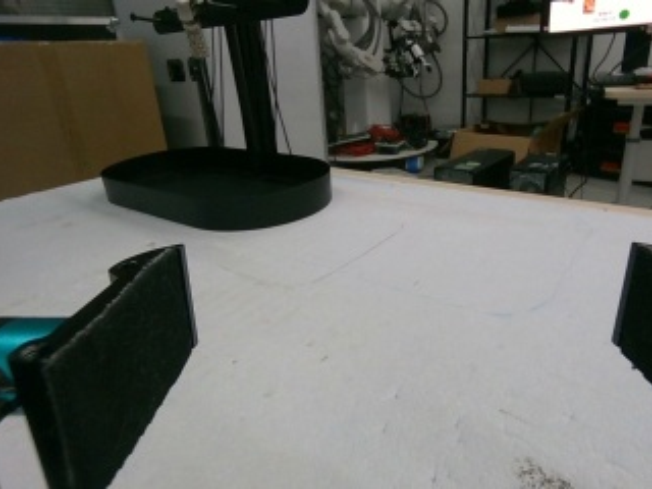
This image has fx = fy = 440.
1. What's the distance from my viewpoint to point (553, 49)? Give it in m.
Close to 2.793 m.
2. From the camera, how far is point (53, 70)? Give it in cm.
Roughly 170.1 cm from the viewpoint.
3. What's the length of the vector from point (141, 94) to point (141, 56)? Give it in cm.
Estimated: 15.7 cm.
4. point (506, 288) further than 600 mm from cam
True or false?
False.
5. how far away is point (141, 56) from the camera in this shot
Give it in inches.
Point (141, 56) sits about 75.4 in away.
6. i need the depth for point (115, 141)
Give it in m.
About 1.912 m from the camera.
